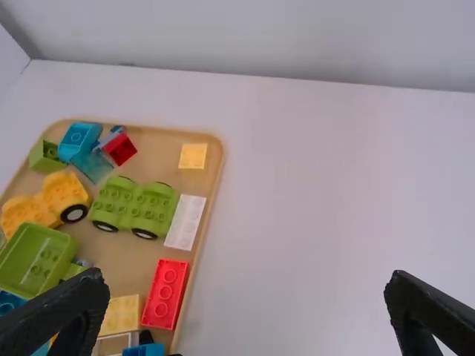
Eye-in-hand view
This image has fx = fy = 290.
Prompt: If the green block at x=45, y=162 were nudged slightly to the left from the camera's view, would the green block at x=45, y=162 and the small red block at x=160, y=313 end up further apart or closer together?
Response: Further apart

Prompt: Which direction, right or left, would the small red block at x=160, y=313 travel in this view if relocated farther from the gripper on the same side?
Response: Left

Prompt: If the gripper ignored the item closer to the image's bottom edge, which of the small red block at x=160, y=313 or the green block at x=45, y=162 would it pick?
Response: The green block

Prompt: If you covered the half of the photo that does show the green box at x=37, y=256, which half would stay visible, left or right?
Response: Right

